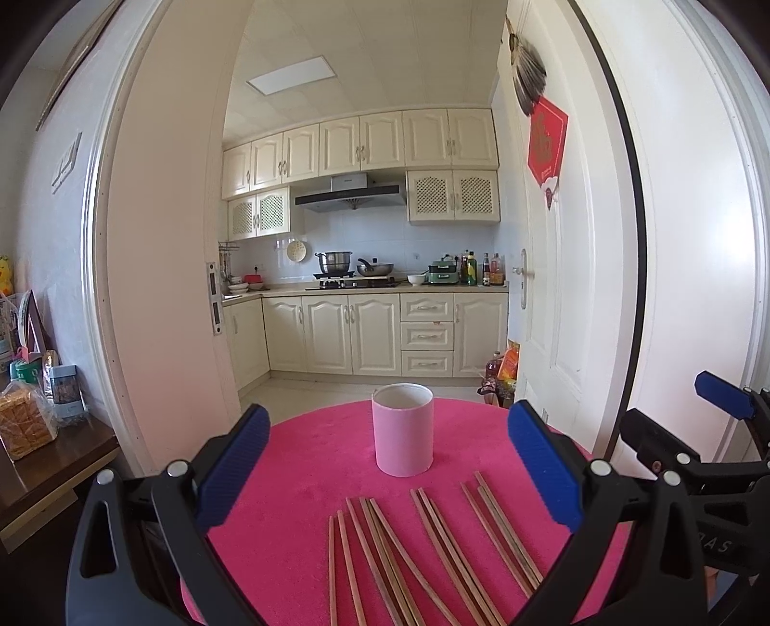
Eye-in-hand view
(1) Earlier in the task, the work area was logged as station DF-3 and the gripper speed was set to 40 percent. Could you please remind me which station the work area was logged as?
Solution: The work area was logged as station DF-3.
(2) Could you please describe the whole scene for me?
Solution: A round table with a bright pink cover stands in front of an open kitchen doorway, holding a light pink cup and a number of loose wooden chopsticks. Beyond it is a kitchen with cream cabinets, a range hood, and pots on a gas stove. Two black gripper arms with blue pads reach in from the sides.
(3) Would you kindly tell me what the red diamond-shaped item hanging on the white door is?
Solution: A red paper-like door decoration.
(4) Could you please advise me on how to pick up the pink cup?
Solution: Grip its sides gently, keeping it upright.
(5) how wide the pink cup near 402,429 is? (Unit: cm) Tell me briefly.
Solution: The physical width of the pink cup near 402,429 comes out to 7.8 centimetres.
